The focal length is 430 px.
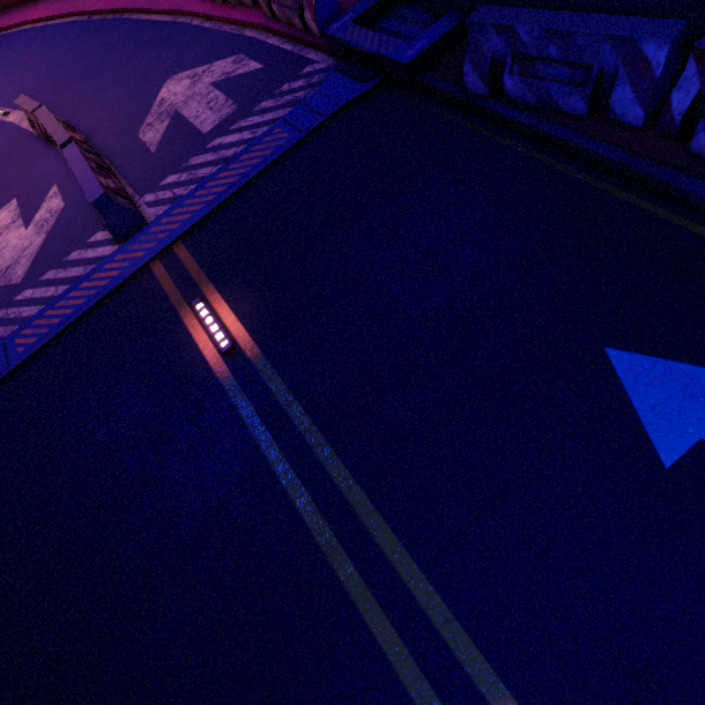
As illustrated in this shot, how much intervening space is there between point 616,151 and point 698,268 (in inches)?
66.6

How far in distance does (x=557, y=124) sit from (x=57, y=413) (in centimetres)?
793

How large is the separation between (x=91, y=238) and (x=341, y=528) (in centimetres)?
750

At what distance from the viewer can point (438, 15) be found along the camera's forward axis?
7.52 metres

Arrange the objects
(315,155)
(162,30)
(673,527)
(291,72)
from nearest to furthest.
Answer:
(673,527) → (315,155) → (291,72) → (162,30)

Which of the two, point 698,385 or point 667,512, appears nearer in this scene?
point 667,512

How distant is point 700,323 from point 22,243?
1156cm

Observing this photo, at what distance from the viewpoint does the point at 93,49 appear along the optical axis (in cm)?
1343

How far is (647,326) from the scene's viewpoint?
13.9 feet

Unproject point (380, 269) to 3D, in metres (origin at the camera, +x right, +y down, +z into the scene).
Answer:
(0.35, -1.07, 5.63)

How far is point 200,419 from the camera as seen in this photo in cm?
540

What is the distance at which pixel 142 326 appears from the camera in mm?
6593

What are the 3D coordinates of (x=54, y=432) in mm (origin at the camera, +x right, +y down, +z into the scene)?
(-4286, 1162, 6107)

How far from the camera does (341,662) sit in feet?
12.1

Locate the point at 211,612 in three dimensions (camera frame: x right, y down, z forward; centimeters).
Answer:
(-141, 260, 423)

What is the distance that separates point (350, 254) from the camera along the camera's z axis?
19.4 feet

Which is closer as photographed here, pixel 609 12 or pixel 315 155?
pixel 609 12

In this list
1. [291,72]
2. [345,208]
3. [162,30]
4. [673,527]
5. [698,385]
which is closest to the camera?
[673,527]

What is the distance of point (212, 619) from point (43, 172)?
11155 mm

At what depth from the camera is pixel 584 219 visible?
5.03 m

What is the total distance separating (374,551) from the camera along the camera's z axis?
403 centimetres

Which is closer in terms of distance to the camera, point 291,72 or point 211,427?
point 211,427

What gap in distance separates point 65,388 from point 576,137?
785cm
